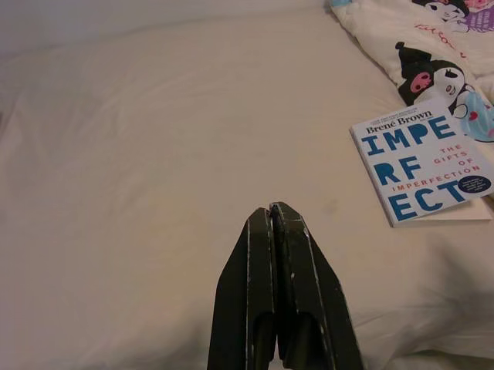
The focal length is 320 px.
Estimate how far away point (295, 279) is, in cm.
7.0
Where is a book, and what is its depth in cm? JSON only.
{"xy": [428, 169], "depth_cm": 45.5}
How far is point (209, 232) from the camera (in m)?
0.445
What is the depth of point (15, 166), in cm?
55.0
